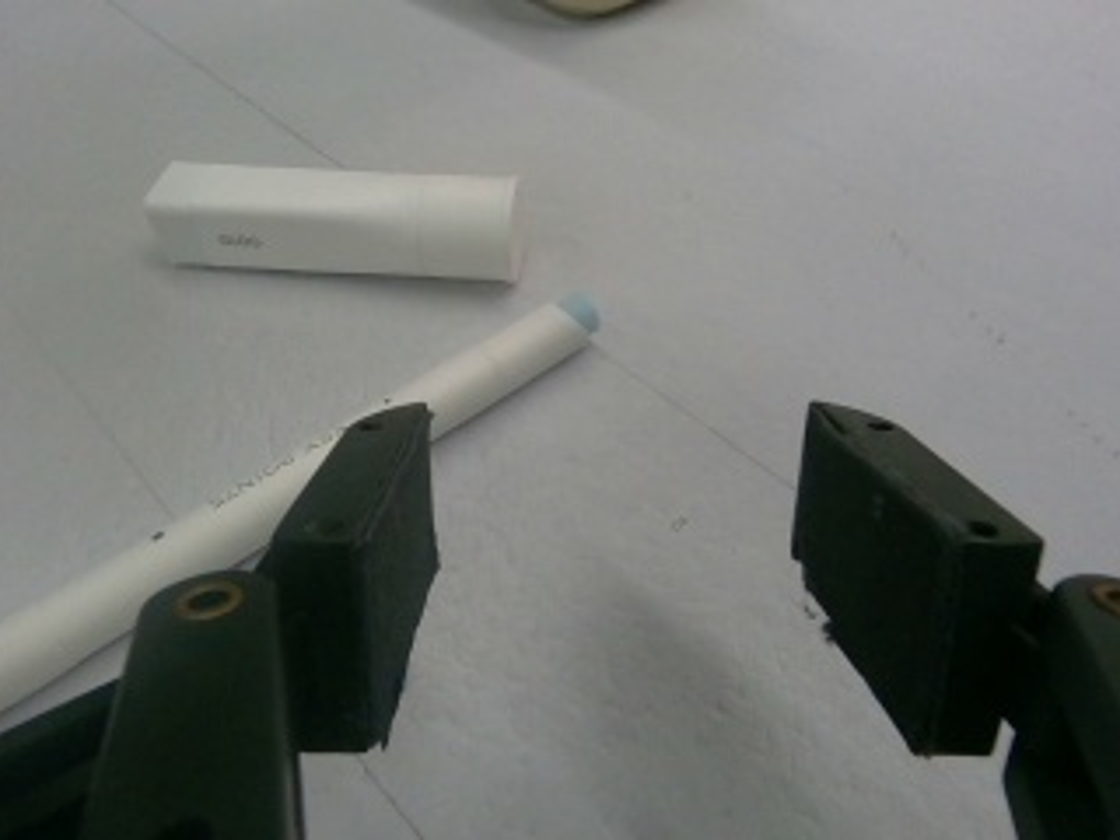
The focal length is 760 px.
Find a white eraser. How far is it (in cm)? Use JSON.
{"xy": [243, 218], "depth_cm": 17.6}
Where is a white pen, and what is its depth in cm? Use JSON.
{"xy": [78, 621], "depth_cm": 12.8}
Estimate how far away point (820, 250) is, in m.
0.199
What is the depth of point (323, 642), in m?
0.069
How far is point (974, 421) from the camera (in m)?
0.165
